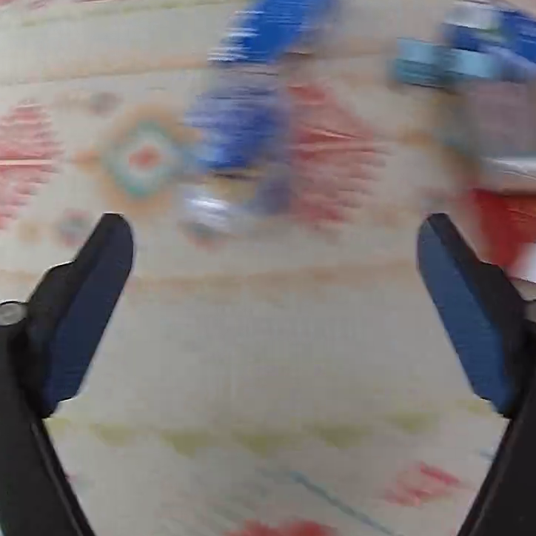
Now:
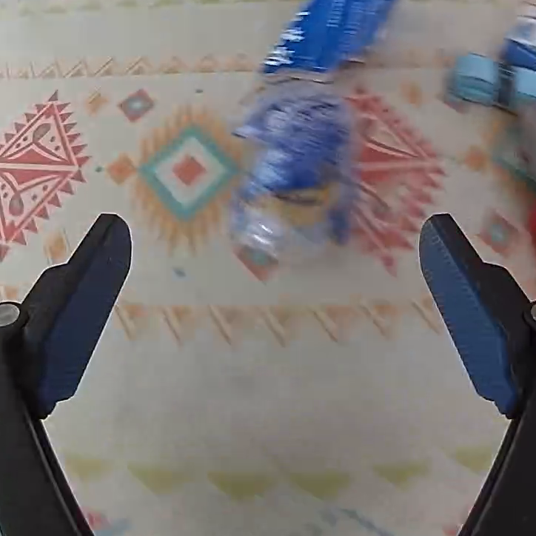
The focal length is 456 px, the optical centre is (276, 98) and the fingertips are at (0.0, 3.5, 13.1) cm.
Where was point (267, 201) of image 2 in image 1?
[214, 180]
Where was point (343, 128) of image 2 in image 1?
[284, 113]
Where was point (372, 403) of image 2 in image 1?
[310, 365]
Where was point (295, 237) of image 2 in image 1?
[239, 212]
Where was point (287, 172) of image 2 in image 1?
[225, 152]
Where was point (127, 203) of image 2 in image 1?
[93, 190]
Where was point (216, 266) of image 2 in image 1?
[168, 240]
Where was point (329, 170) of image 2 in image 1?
[270, 151]
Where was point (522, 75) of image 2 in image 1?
[464, 56]
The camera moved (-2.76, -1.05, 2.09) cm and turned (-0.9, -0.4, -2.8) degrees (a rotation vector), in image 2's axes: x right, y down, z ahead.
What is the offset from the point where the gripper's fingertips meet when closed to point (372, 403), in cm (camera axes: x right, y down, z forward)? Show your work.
Same point in image 1: (310, 365)
Lens distortion: too large to triangulate
Estimated depth ≈ 14.7 cm
Right of the camera ≈ 3.8 cm
Down from the camera ≈ 12.0 cm
From the fingertips = (right, down, depth) − fingertips = (3.8, 12.0, 14.7) − (0.0, 3.5, 13.1) = (3.8, 8.5, 1.6) cm
Would the fingertips close on that exact spot? no
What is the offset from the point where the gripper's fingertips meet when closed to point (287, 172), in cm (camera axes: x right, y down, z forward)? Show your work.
Same point in image 1: (225, 152)
Lens distortion: small
Without the rotation = (225, 152) rotated by (0.9, 0.4, 2.8) degrees = (226, 142)
Parallax in x = 226 − 287 = -61 px
Pixels from centre = 226 − 276 = -50 px
Depth = (focal length × move right − pixels from centre × move ahead) / parallax = (456 × (-2.76) − (-50) × 2.09) / (-61) = (-1258.56 − (-104.5)) / (-61) = -1154.06 / (-61) = 18.9 cm
Right of the camera = (x − centre x) × depth / focal length = (287 − 276) × 18.9 / 456 = 0.5 cm
Down from the camera = (y − centre y) × depth / focal length = (172 − 98) × 18.9 / 456 = 3.1 cm
From the fingertips = (right, down, depth) − fingertips = (0.5, 3.1, 18.9) − (0.0, 3.5, 13.1) = (0.5, -0.4, 5.8) cm
Would the fingertips close on that exact spot? no
